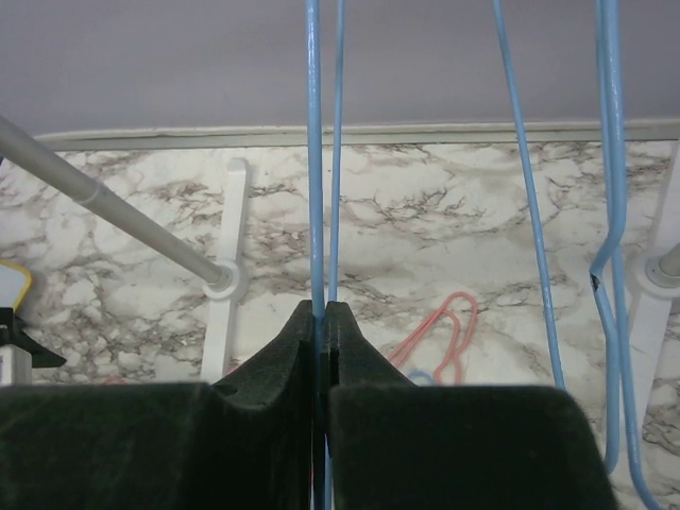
in the picture how much farther away the spot at <104, 373> is than the spot at <437, 444> Answer: 53 cm
By what amount is the spot at <86, 105> deeper than the spot at <158, 320>? Answer: 10 cm
What depth would a depth sensor at the camera report for the spot at <109, 258>? Answer: 63 cm
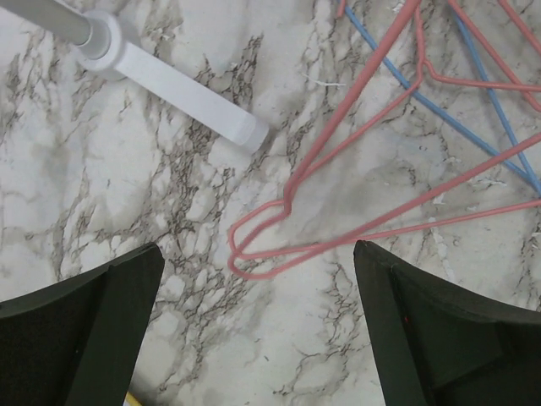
in the picture how much farther away the spot at <158, 80> is than the spot at <372, 258> Answer: 18 cm
By what amount is the spot at <322, 210> deeper than the spot at <476, 316>? Answer: 23 cm
What depth would a depth sensor at the camera report for the spot at <308, 228>? Answer: 30 cm
